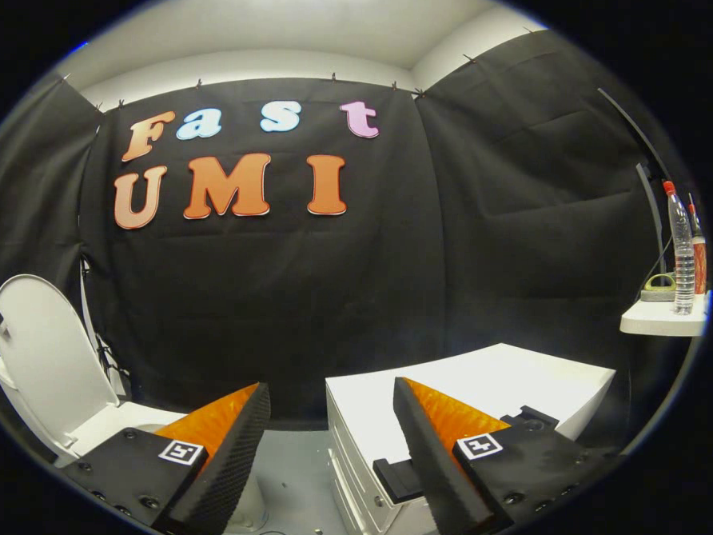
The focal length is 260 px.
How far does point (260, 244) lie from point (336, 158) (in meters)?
0.55

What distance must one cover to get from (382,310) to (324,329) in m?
0.27

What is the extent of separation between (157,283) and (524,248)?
62.01 inches

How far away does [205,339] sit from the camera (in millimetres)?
971

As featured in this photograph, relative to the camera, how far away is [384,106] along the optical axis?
3.656 feet

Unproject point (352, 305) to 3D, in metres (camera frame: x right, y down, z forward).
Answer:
(-0.017, 0.182, 1.081)

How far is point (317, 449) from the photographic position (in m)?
0.89

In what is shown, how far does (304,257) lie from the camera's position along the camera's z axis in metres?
1.03

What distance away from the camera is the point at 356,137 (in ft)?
3.54

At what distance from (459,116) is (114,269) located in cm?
198.6

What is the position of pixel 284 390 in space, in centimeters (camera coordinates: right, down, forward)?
(-32.1, 65.8, 103.6)

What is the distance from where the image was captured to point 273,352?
1023mm

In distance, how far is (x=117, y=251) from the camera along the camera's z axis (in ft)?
2.86

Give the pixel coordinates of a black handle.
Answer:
(396, 477)

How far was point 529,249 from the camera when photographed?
0.82 m
